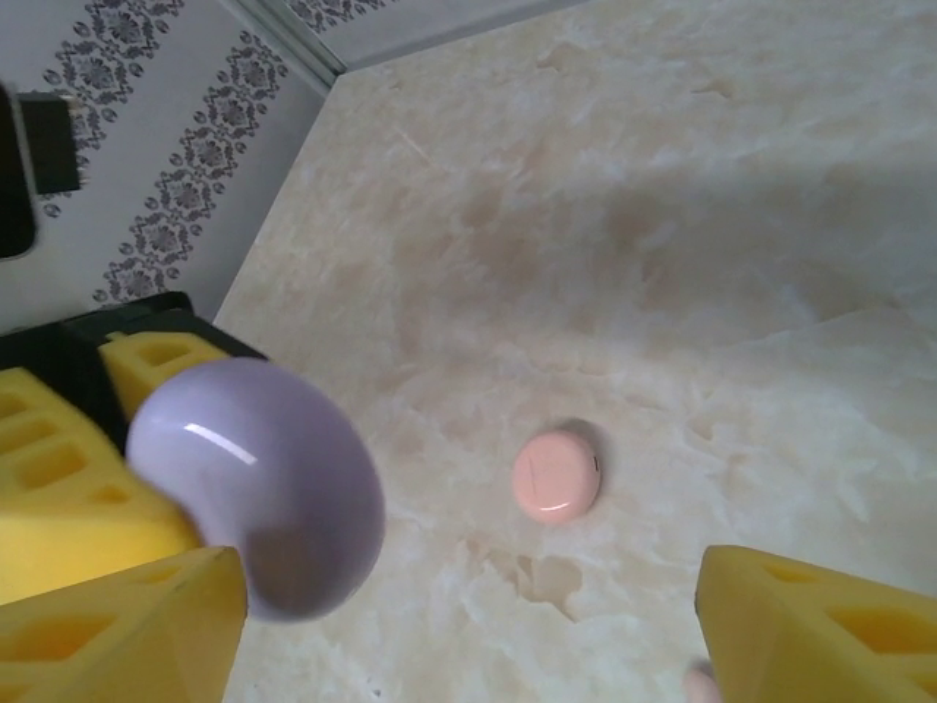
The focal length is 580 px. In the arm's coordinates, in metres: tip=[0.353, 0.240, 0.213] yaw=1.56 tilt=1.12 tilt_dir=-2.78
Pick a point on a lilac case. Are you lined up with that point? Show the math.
Lilac case: at (264, 484)
Going straight down, the gripper lands at: (766, 649)
Offset right in the image: about -0.017 m
Offset up in the image: about 0.011 m
Image right, in the arm's axes = (cos(yaw), sin(yaw)) = (cos(1.56), sin(1.56)) = (0.011, 1.000)
Image up, in the arm's axes = (-sin(yaw), cos(yaw)) = (-1.000, 0.011)
Move = offset right * image right + offset up * image up = -0.017 * (0.011, 1.000) + 0.011 * (-1.000, 0.011) = (-0.011, -0.017) m
Goal = tip + move = (0.353, 0.240) + (-0.011, -0.017) = (0.342, 0.223) m
Distance to move = sqrt((-0.011)^2 + (-0.017)^2) = 0.02025 m
Lined up (within 0.02 m)? 0.02025 >= 0.02, so no
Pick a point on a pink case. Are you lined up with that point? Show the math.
Pink case: at (557, 473)
Going straight down, the gripper lands at: (766, 649)
Offset right in the image: about -0.077 m
Offset up in the image: about 0.085 m
Image right, in the arm's axes = (cos(yaw), sin(yaw)) = (cos(1.56), sin(1.56)) = (0.011, 1.000)
Image up, in the arm's axes = (-sin(yaw), cos(yaw)) = (-1.000, 0.011)
Move = offset right * image right + offset up * image up = -0.077 * (0.011, 1.000) + 0.085 * (-1.000, 0.011) = (-0.086, -0.076) m
Goal = tip + move = (0.353, 0.240) + (-0.086, -0.076) = (0.267, 0.164) m
Distance to move = sqrt((-0.086)^2 + (-0.076)^2) = 0.115 m
Lined up (within 0.02 m)? 0.115 >= 0.02, so no
